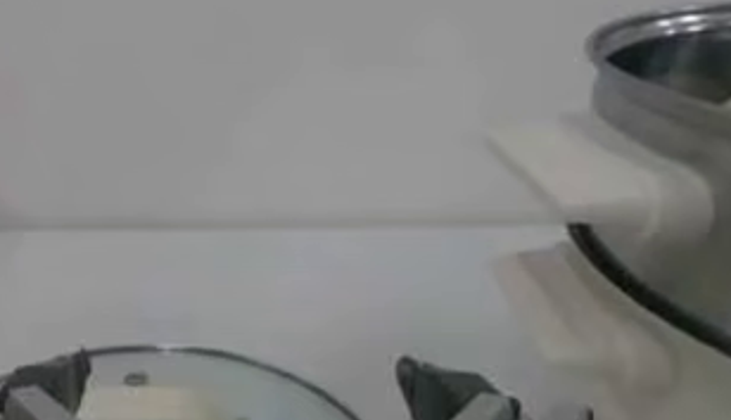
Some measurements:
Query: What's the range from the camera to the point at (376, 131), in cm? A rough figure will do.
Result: 66 cm
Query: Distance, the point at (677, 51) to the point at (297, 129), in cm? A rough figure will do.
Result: 33 cm
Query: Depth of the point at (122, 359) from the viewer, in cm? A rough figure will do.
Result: 49 cm
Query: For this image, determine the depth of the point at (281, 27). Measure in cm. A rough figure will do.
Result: 62 cm
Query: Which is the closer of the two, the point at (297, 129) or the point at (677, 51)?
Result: The point at (677, 51)
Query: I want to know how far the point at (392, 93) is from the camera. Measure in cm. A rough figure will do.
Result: 65 cm
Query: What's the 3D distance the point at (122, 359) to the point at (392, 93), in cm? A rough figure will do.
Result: 31 cm
